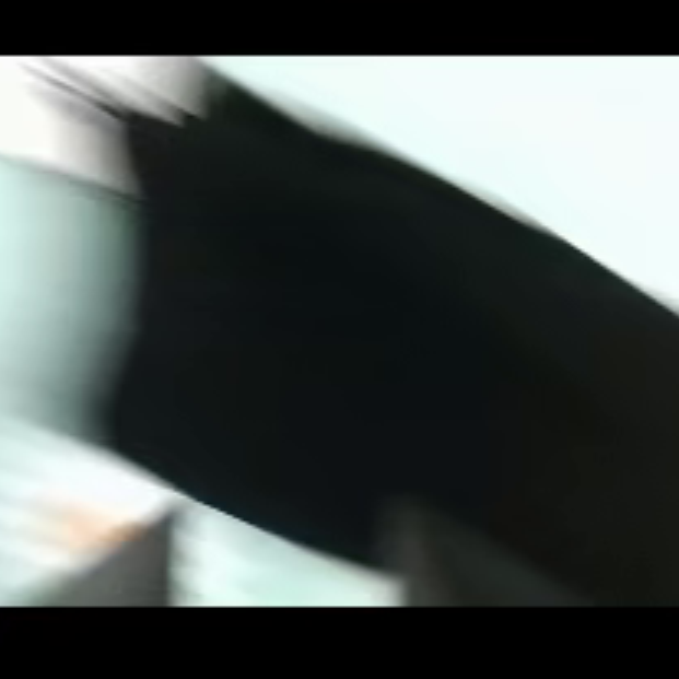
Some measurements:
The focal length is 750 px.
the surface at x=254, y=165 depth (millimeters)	383
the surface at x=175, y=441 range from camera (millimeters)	404
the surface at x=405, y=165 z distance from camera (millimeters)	377
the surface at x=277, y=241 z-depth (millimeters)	385
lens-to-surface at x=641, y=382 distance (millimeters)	377
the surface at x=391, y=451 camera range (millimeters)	388
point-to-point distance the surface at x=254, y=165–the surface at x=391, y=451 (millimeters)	162
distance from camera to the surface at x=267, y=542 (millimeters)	412
